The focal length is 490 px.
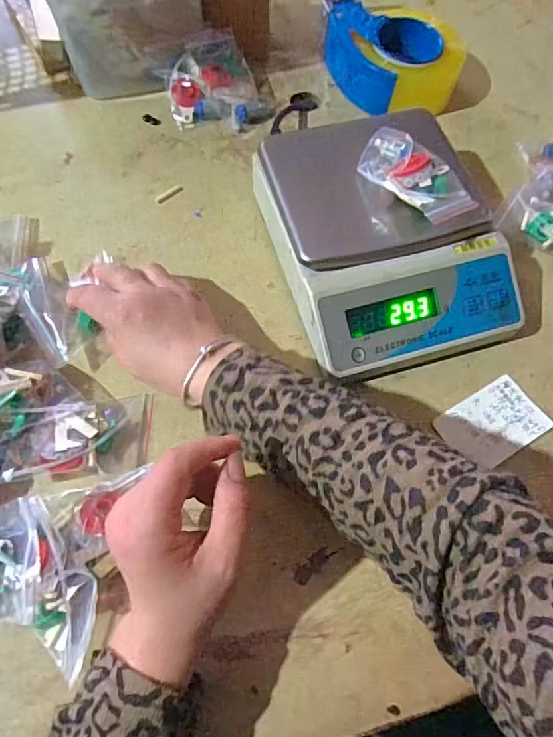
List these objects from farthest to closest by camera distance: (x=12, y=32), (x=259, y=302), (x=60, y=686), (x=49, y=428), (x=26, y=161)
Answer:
(x=12, y=32), (x=26, y=161), (x=259, y=302), (x=49, y=428), (x=60, y=686)

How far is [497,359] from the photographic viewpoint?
453 mm

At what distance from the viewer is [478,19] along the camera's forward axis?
0.69 meters

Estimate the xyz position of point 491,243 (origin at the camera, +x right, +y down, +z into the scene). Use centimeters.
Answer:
(19.0, -11.1, 43.2)

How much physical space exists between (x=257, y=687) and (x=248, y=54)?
663mm

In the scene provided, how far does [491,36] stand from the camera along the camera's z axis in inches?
26.55

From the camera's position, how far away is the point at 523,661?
8.50 inches

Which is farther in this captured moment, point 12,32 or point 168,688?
point 12,32

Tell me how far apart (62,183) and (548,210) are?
0.51 metres

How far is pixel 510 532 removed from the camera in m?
0.25

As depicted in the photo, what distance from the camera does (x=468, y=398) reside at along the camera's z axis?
0.43m

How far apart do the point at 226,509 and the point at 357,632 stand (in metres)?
0.16

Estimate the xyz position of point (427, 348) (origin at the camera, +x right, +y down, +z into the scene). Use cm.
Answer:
(13.1, -1.7, 42.5)

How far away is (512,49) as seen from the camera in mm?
665

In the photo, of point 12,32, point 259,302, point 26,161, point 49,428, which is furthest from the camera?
point 12,32

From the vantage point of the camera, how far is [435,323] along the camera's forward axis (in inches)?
16.78

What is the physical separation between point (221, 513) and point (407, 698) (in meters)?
0.20

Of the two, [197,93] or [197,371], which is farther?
[197,93]

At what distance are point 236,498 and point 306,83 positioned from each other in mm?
541

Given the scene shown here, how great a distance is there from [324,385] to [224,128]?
0.37 m

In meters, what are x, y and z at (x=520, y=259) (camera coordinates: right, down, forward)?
(0.250, -0.111, 0.501)

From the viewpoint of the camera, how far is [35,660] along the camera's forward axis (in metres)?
0.33

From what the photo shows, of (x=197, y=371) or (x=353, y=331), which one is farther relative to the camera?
(x=353, y=331)
